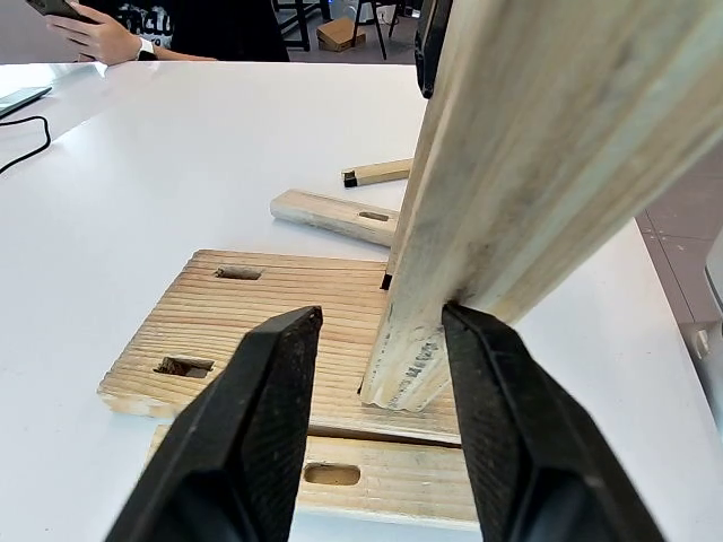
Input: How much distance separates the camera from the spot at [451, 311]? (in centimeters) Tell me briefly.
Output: The camera is separated from the spot at [451, 311] by 8.9cm.
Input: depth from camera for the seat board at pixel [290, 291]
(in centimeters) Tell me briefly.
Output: The z-distance from the camera to the seat board at pixel [290, 291] is 25.2cm.
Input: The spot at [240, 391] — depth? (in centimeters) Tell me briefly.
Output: The distance from the camera to the spot at [240, 391] is 6.1cm.
